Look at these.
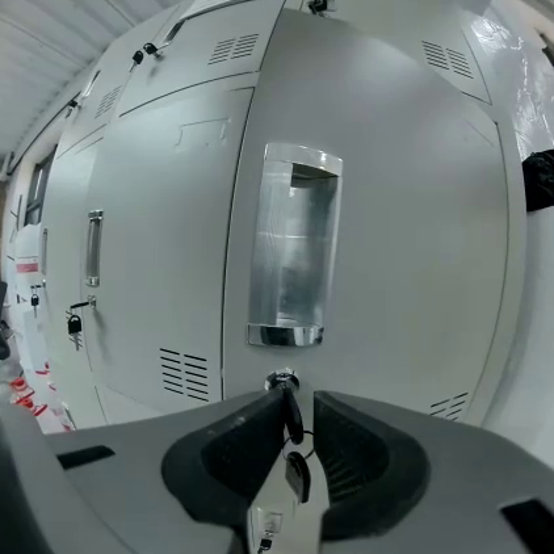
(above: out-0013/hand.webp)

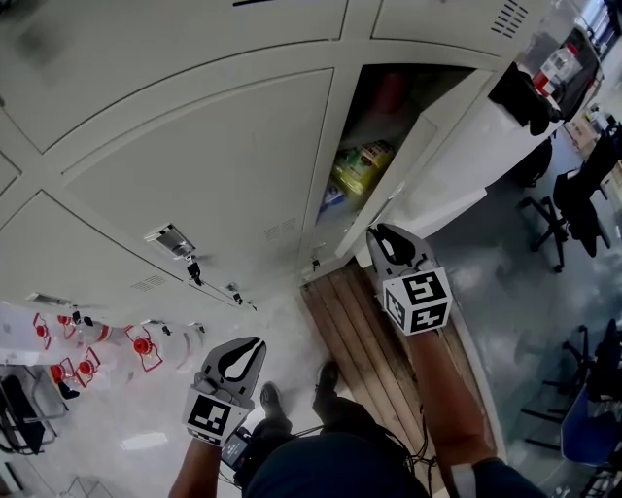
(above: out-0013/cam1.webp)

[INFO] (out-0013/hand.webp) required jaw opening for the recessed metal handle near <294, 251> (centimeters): 7.7
